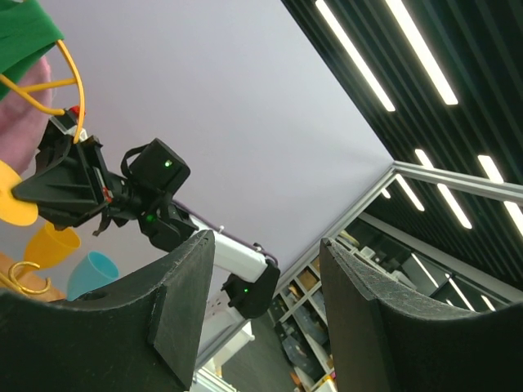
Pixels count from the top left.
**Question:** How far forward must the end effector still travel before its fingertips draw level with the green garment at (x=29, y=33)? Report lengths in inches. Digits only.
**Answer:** 10.0

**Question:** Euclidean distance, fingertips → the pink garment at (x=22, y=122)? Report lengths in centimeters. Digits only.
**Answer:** 38.1

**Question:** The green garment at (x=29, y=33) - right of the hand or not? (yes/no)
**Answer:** no

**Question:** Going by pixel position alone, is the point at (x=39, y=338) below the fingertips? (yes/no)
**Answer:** yes

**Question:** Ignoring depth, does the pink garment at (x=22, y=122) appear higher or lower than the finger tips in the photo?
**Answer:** higher

